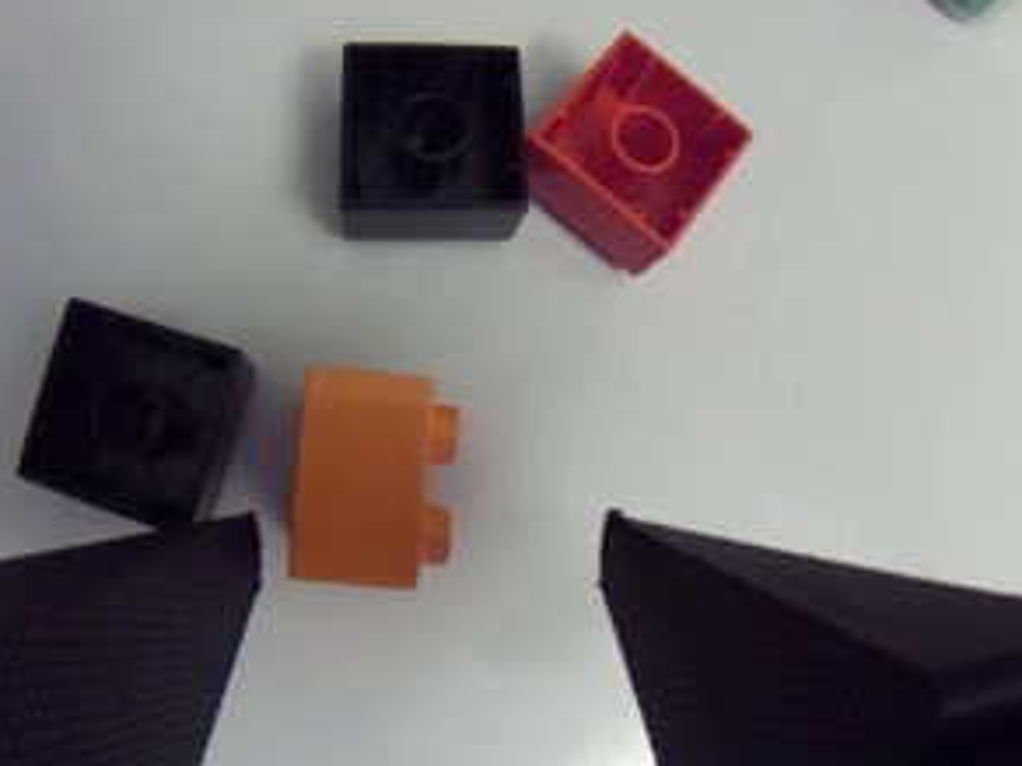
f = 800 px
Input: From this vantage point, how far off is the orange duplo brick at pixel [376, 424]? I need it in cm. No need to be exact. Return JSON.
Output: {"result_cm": 11}
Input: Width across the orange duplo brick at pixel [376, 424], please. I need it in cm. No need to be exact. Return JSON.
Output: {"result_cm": 2}
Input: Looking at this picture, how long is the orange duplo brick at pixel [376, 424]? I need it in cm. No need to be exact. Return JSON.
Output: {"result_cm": 3}
